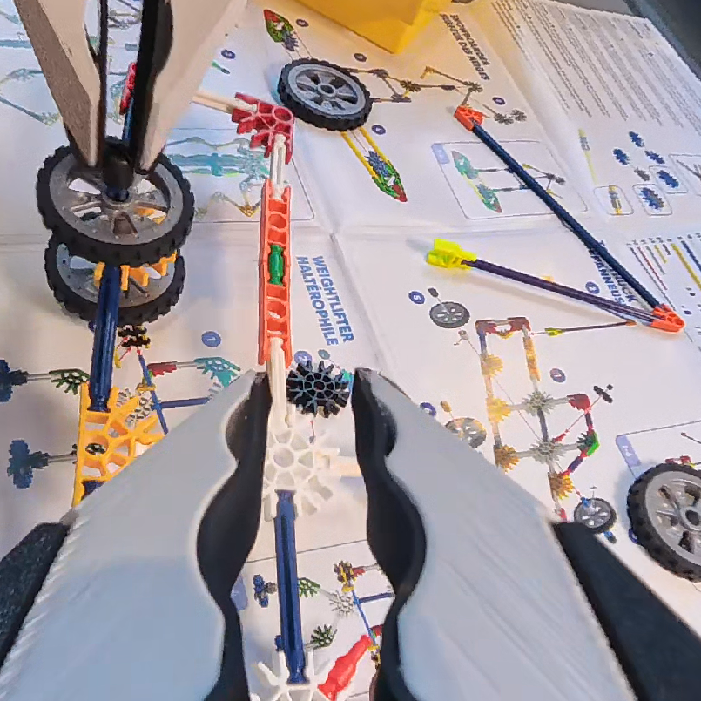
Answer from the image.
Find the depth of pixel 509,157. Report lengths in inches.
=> 14.3 inches
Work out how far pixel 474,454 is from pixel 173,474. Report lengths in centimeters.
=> 4.6 centimeters
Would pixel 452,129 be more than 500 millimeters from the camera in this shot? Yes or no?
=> no
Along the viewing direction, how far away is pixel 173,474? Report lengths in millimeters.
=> 101 millimeters
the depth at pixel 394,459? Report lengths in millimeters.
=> 107 millimeters
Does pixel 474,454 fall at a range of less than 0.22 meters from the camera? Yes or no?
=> yes
